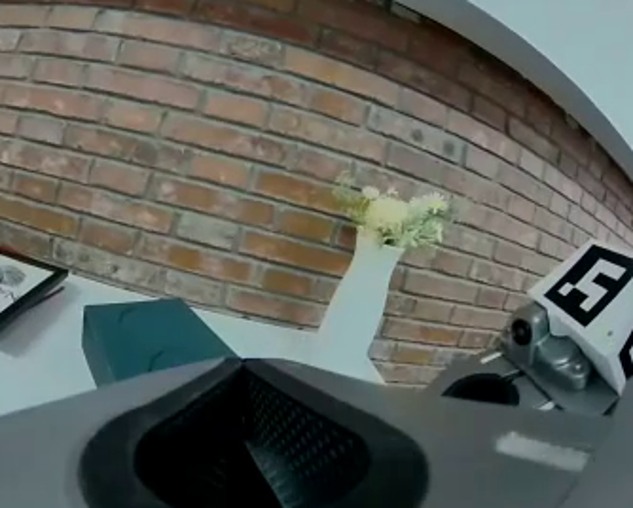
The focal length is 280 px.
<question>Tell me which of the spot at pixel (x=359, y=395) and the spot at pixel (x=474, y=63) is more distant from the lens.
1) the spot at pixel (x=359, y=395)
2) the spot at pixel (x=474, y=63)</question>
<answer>2)</answer>
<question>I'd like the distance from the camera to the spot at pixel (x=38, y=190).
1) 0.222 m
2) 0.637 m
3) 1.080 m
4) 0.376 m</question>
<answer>4)</answer>
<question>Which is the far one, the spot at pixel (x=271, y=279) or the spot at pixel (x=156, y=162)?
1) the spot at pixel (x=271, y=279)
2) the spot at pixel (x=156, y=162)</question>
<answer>1)</answer>
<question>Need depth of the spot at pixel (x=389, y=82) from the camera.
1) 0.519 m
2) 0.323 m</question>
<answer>1)</answer>
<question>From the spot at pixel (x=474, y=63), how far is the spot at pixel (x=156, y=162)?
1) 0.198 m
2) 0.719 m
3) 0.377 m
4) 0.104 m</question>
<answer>2)</answer>
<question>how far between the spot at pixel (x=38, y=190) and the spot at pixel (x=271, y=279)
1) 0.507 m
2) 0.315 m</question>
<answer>1)</answer>
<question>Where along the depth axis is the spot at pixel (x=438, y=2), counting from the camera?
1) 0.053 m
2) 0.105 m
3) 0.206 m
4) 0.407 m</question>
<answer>4)</answer>
